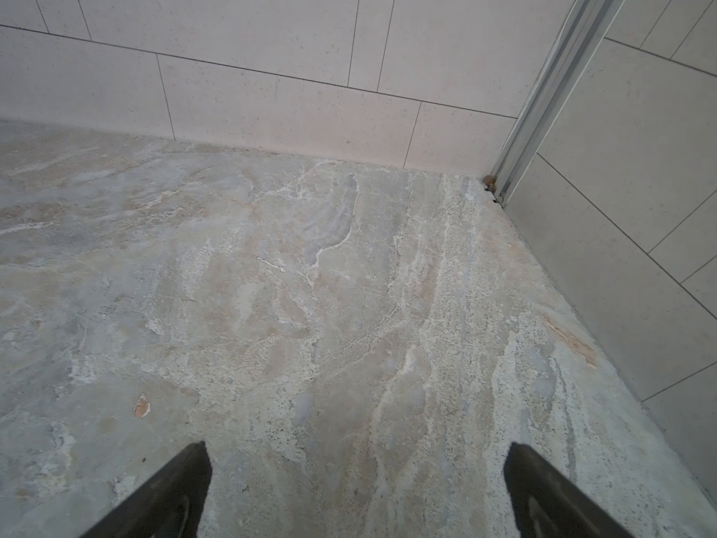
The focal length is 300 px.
Work out how far the point at <482, 122> is from the camera's viewpoint. -> About 434 mm.
What's the depth to the point at <287, 130>? -> About 410 mm.
how far away is the point at <166, 326> from the camera in this shot -> About 198 mm.
What is the Euclidean distance between the point at <2, 77> and the point at <166, 326>? -> About 372 mm.
Which is further off, the point at <471, 153> or the point at <403, 406>? -> The point at <471, 153>.
Please determine whether the point at <127, 461> is closer to the camera than the point at <2, 77>. -> Yes.
